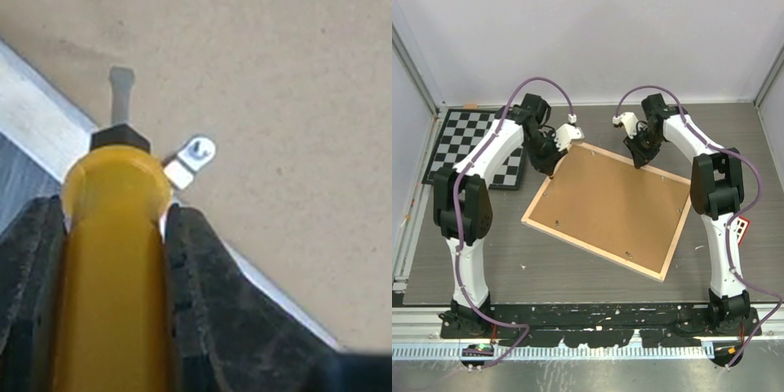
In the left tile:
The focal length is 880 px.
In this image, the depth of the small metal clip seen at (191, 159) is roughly 24 cm.
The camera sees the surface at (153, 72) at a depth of 23 cm.
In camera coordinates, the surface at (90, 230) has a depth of 12 cm.
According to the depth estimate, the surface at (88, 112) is 23 cm from the camera.
